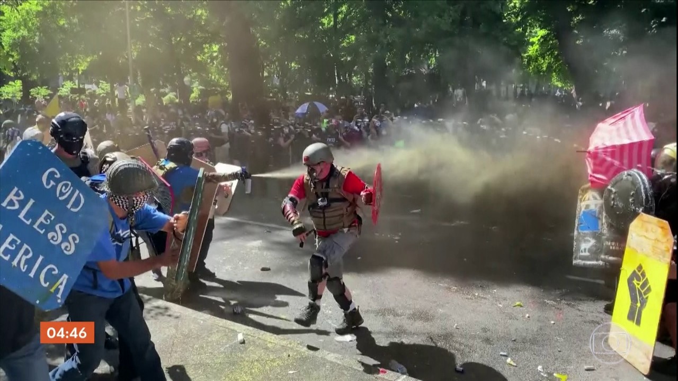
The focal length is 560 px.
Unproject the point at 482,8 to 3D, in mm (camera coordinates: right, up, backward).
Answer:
(4060, 5156, -15820)

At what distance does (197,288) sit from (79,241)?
3.79 m

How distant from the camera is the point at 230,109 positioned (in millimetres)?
21062

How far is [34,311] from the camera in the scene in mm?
2771

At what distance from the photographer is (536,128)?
1844 cm

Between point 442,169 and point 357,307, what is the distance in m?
10.3

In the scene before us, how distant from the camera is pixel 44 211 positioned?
266 cm

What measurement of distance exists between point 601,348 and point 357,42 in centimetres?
1438

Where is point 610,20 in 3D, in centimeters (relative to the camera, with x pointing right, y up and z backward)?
(303, 190, -622)

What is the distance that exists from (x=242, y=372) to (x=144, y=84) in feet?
83.2

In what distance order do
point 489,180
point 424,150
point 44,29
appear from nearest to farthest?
1. point 489,180
2. point 424,150
3. point 44,29

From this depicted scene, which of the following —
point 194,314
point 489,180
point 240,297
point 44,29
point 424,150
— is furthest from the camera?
point 44,29

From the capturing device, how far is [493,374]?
441 centimetres

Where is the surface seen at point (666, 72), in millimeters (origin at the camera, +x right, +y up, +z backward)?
(1739, 628, -2963)

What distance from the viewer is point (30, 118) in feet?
60.5

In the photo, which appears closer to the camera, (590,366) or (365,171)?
(590,366)

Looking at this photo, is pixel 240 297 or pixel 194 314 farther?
pixel 240 297

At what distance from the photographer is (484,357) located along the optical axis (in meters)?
4.68

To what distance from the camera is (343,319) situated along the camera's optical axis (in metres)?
5.32

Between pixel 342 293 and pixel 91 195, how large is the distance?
2.80m

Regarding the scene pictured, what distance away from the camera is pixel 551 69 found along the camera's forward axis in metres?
16.2

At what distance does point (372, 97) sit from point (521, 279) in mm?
16175

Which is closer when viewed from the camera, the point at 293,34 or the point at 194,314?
the point at 194,314
